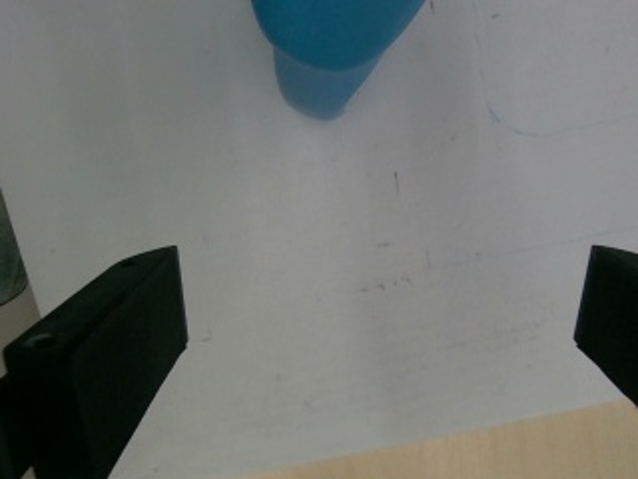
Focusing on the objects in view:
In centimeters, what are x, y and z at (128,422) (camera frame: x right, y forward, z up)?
(-3.2, 7.5, -3.1)

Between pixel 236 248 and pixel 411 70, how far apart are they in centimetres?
15.3

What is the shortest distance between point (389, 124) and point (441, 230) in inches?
2.93

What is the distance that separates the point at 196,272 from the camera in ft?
0.912

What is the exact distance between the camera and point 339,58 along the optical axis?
124 mm

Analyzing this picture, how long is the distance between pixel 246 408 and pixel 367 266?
12.5cm

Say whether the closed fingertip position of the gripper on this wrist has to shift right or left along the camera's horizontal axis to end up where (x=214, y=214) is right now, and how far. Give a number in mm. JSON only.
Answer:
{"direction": "left", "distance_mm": 79}

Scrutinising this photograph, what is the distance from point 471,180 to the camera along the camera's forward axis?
0.887ft

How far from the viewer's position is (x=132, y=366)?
76 mm

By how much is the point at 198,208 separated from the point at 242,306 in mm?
68

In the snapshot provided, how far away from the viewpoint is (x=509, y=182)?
0.271 metres

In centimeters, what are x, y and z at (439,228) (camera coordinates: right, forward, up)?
(7.8, 27.5, 0.7)

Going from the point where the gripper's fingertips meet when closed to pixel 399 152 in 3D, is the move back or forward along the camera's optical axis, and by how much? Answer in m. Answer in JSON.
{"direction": "forward", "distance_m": 0.156}

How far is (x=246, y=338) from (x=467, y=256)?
154 millimetres

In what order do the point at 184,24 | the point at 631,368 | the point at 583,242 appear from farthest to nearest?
the point at 583,242, the point at 184,24, the point at 631,368

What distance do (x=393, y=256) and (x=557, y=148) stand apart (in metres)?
0.125

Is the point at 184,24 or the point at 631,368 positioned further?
the point at 184,24

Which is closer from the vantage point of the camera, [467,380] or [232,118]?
[232,118]

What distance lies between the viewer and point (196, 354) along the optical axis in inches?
11.27

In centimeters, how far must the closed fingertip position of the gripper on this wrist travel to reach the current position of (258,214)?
17.0

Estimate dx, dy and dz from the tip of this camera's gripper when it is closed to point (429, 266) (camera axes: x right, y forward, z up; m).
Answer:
(0.058, 0.167, -0.011)

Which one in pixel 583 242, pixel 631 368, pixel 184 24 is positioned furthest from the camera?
pixel 583 242

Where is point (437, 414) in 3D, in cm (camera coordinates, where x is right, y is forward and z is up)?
(8.2, 29.5, -12.1)

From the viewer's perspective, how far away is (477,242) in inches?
10.89

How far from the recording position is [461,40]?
0.257 m

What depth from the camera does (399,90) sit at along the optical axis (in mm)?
261

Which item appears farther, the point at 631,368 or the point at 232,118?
the point at 232,118
